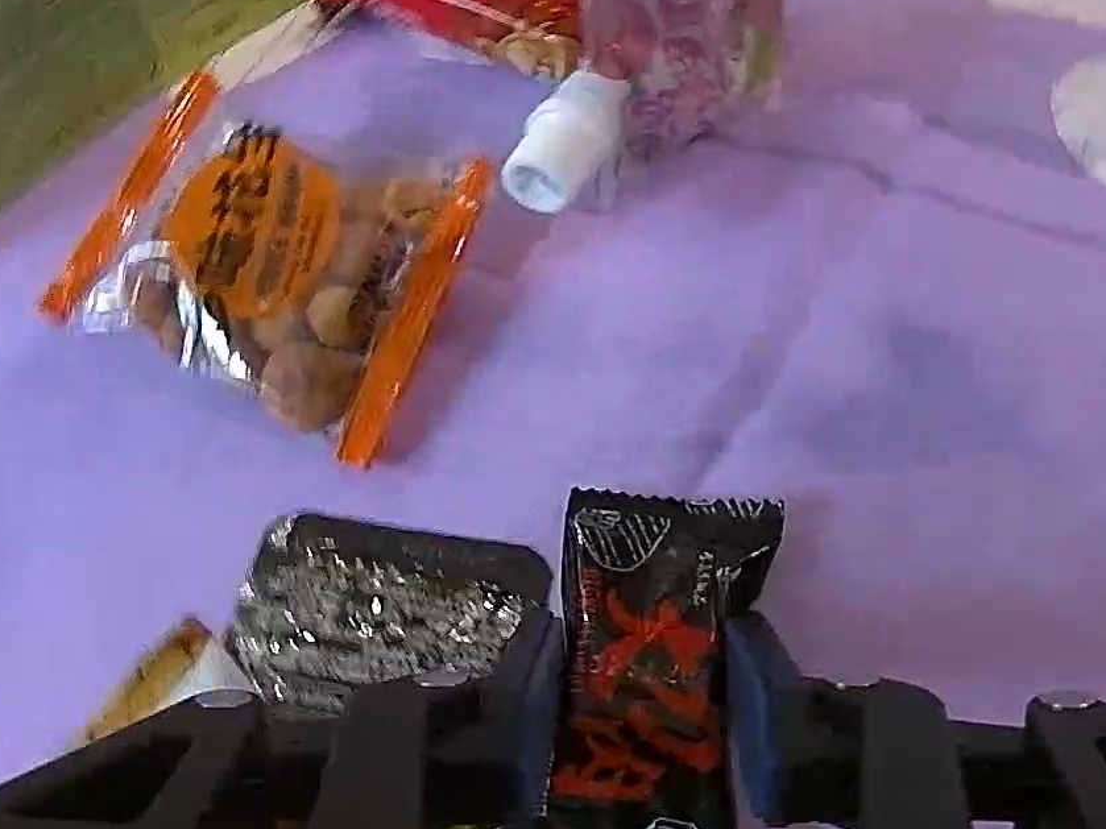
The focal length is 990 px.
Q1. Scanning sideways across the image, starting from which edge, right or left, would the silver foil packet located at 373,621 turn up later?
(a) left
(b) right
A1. b

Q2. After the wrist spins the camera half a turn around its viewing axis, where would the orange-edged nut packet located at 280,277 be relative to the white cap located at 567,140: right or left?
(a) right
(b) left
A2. a

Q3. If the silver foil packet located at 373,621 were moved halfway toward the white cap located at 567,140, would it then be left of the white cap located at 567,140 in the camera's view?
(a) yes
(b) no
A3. a

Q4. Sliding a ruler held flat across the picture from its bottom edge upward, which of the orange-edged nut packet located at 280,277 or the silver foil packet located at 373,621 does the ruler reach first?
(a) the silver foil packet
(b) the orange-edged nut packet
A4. a

